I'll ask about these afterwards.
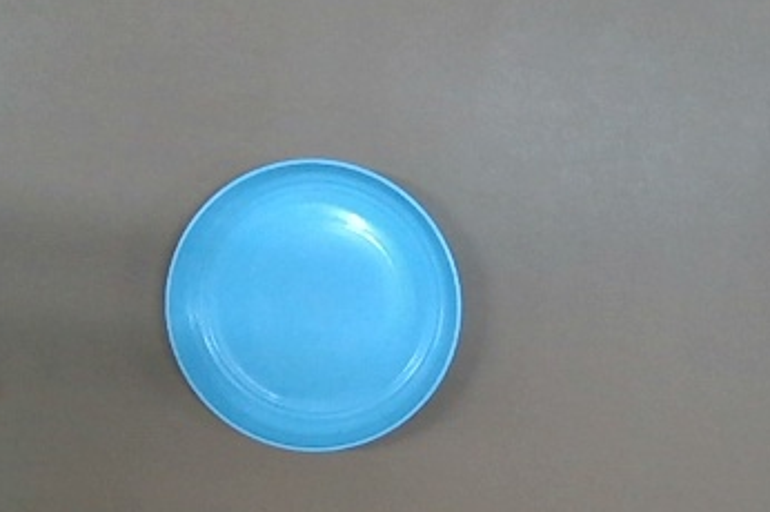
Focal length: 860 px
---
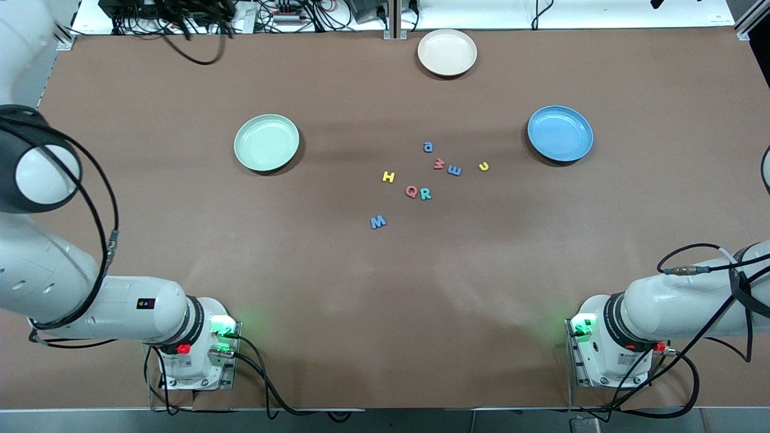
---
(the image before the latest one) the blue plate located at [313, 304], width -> approximately 19.8 centimeters
